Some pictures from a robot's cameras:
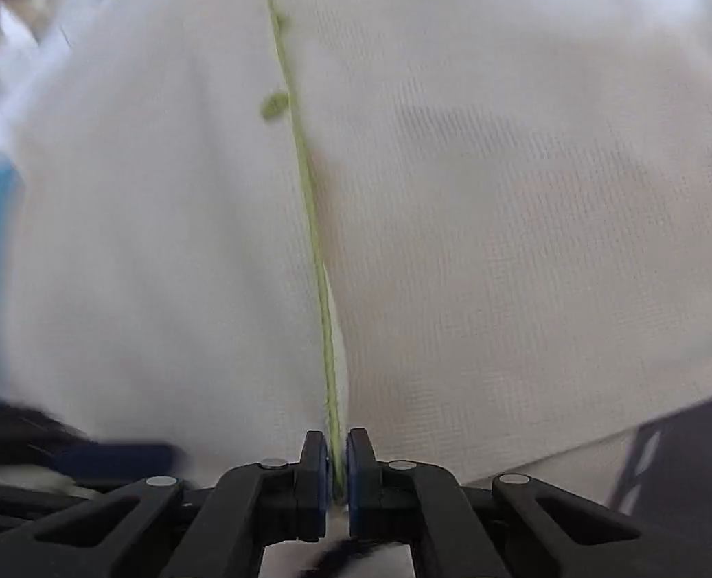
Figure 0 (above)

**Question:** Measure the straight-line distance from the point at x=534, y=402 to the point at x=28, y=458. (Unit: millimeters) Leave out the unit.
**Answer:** 189

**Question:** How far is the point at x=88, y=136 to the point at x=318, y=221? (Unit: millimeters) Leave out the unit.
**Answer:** 217

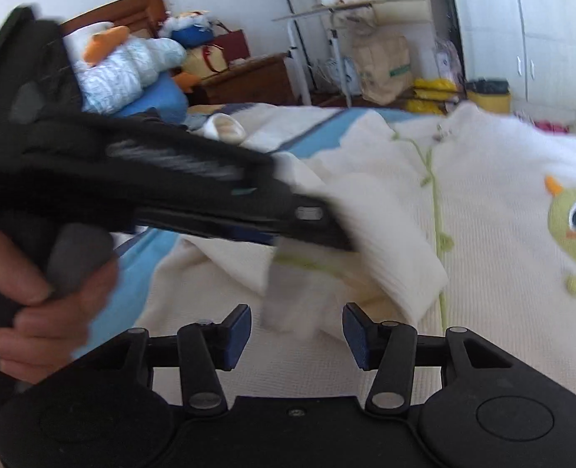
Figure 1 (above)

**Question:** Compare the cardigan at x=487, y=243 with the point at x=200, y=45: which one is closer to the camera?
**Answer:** cardigan at x=487, y=243

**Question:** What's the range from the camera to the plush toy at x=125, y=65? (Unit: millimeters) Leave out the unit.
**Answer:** 609

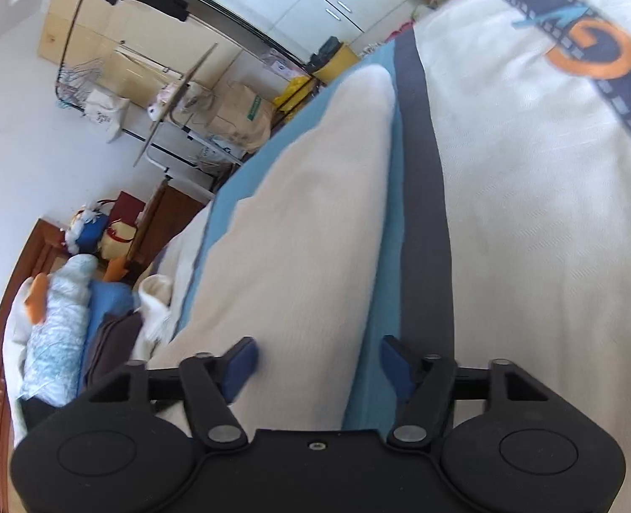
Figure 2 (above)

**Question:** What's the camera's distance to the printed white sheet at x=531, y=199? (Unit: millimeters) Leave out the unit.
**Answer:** 129

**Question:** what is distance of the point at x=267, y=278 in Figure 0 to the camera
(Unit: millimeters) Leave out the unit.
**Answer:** 196

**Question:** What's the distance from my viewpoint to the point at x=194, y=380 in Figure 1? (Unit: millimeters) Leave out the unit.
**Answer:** 63

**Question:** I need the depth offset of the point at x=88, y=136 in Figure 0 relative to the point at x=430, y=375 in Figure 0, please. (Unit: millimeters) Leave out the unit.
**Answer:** 148

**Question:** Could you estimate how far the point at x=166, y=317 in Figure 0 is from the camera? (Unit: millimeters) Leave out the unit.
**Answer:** 214

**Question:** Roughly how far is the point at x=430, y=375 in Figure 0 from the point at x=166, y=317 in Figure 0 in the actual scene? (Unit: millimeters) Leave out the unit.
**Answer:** 121

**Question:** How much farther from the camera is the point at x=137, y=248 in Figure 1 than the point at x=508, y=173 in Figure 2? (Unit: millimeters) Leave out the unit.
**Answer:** 261

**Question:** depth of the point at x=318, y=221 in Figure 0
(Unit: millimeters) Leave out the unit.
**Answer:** 196

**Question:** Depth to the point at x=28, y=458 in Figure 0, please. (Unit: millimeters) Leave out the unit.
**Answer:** 165

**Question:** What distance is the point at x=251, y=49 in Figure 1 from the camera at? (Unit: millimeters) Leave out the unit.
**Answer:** 1519

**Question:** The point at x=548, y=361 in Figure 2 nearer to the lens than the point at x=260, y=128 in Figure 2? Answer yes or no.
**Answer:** Yes.

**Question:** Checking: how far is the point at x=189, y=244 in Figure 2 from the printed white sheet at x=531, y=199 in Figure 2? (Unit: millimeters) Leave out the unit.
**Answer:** 697

